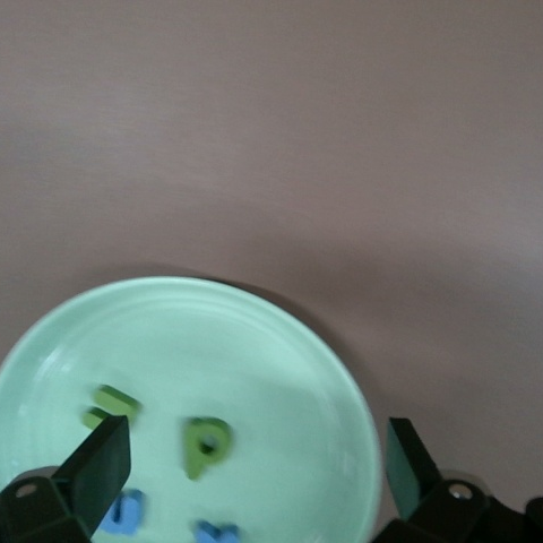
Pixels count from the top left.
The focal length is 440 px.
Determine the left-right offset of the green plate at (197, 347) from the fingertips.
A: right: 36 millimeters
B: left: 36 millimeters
B
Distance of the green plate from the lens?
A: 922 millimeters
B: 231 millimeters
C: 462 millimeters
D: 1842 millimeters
B
